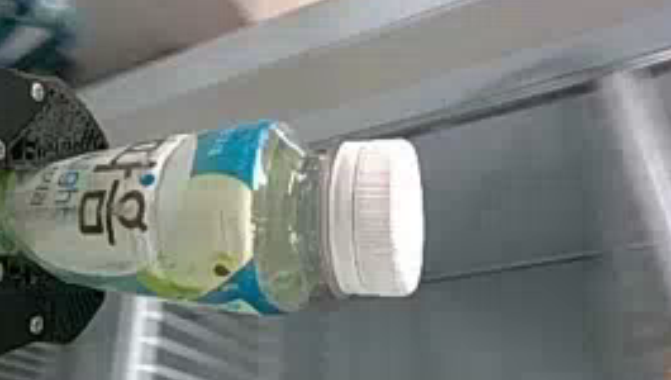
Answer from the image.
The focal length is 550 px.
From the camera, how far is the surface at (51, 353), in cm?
78.9 centimeters
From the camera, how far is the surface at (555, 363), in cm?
56.5 centimeters
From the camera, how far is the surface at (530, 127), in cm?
37.4 centimeters
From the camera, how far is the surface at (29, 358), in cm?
74.8 centimeters
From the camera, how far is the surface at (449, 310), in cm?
61.4 centimeters
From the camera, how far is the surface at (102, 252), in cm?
14.0 centimeters
